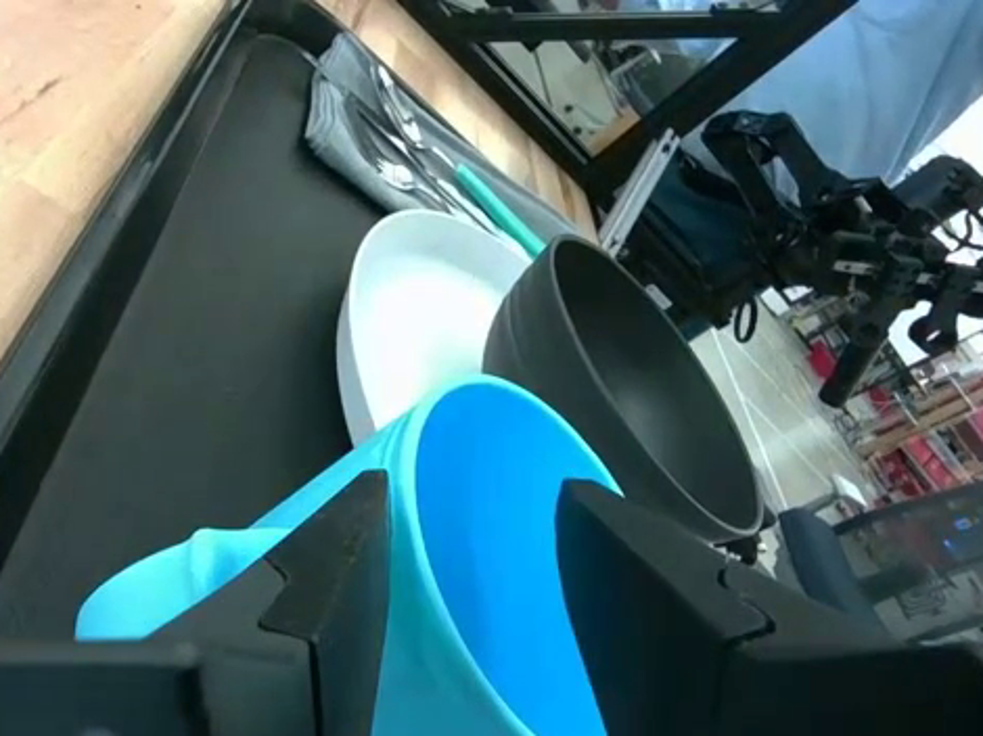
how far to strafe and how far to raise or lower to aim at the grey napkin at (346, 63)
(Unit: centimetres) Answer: 4.6 to the left, 9.2 up
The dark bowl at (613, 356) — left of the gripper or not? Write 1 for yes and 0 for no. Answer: 0
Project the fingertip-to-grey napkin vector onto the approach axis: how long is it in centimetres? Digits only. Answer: 28.6
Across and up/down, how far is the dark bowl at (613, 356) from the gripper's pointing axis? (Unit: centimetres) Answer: 9.7 to the right, 5.6 down
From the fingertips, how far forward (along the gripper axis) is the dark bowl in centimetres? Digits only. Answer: 25.4
